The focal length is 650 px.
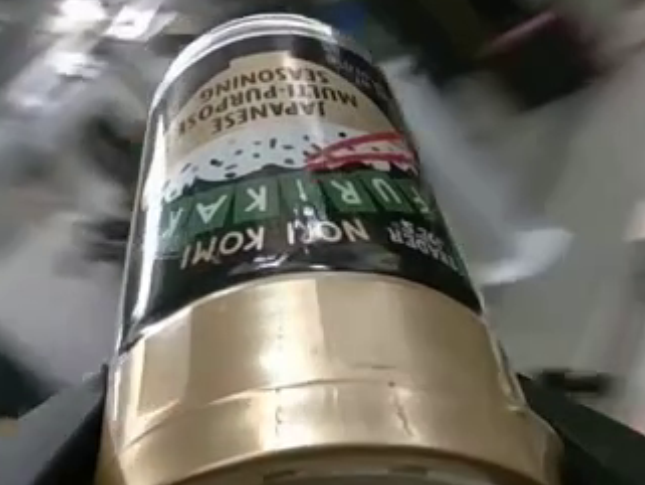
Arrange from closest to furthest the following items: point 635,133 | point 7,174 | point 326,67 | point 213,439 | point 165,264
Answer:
point 213,439
point 165,264
point 326,67
point 635,133
point 7,174

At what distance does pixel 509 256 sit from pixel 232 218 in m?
2.672

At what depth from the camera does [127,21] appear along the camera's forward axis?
13.391ft

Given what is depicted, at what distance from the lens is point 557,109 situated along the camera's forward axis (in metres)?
3.635

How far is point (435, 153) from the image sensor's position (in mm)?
2575

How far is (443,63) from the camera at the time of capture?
393.1 centimetres

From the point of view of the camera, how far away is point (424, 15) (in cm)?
383.5

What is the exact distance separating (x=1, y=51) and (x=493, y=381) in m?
4.308

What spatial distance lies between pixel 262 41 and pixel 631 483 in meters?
0.097

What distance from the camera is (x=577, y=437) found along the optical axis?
0.082 meters

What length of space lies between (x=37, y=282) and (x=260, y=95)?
3889 mm

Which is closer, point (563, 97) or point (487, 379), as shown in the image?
point (487, 379)

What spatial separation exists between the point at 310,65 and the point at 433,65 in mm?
4030

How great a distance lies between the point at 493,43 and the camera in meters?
3.717

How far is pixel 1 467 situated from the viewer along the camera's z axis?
0.065m

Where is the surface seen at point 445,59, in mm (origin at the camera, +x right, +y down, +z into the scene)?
(687, -1042, 3914)

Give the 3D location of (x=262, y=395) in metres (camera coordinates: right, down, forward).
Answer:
(-0.006, 0.016, 0.067)

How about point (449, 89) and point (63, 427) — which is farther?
point (449, 89)

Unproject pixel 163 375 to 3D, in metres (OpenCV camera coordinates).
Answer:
(-0.019, 0.016, 0.074)

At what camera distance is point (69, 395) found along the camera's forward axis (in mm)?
88

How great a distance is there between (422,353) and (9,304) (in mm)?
3930

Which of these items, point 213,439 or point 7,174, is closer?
point 213,439

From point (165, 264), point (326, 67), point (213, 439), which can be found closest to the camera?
point (213, 439)
